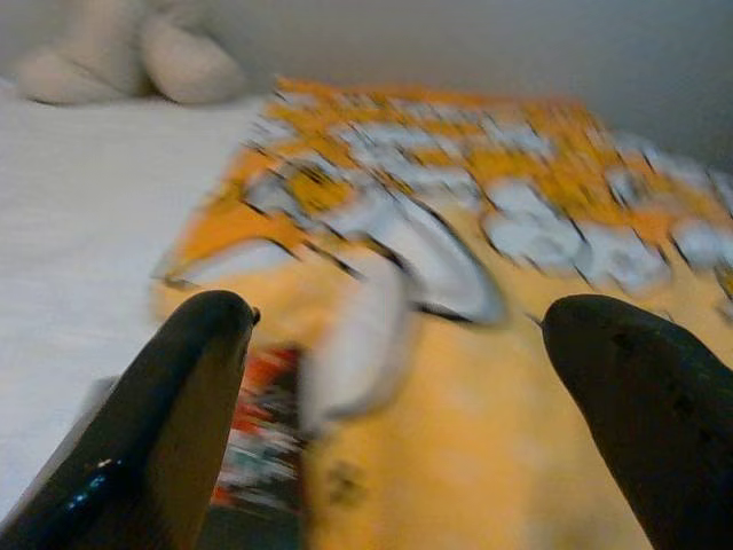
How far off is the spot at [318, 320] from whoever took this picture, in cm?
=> around 30.0 centimeters
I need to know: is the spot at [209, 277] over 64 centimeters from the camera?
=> no
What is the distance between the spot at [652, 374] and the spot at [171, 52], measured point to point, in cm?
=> around 112.2 centimeters
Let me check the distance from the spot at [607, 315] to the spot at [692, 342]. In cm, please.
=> around 1.4 centimeters
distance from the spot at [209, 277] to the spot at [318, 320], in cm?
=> around 14.4 centimeters
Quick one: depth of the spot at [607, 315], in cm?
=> around 8.4 centimeters
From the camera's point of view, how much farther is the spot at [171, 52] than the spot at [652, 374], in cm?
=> around 90.8 centimeters
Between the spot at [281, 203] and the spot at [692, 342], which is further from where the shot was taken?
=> the spot at [281, 203]
